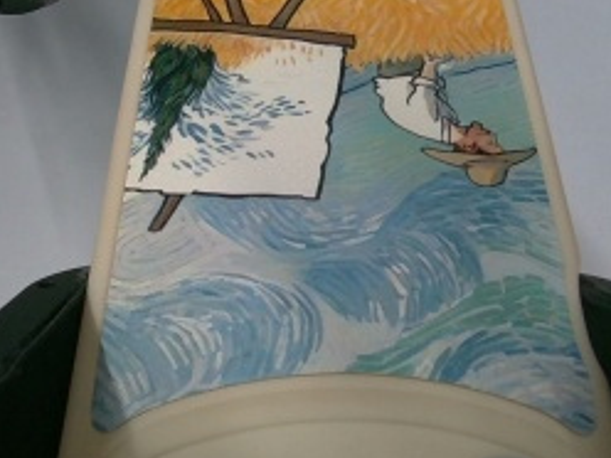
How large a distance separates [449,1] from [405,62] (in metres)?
0.018

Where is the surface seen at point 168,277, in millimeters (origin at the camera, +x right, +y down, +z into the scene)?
(-19, 7, 71)

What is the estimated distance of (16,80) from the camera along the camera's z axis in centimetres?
23.1

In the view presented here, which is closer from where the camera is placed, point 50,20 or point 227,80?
point 227,80

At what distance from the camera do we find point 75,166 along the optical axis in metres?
0.210

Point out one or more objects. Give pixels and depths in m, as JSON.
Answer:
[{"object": "phone case", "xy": [333, 242], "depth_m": 0.075}]

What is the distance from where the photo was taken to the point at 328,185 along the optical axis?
79mm

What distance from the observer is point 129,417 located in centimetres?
6.3

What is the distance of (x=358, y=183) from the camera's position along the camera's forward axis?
80 millimetres

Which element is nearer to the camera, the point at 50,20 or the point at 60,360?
the point at 60,360

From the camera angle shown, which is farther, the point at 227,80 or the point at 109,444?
the point at 227,80

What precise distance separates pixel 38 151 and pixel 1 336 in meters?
0.175

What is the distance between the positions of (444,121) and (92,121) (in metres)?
0.176

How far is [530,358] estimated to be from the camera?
0.070 metres

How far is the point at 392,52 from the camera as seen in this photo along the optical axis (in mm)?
93

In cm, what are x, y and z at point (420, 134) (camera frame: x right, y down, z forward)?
(1.8, -1.5, 8.5)

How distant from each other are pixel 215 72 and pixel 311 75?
16 millimetres

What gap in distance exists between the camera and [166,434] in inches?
2.44
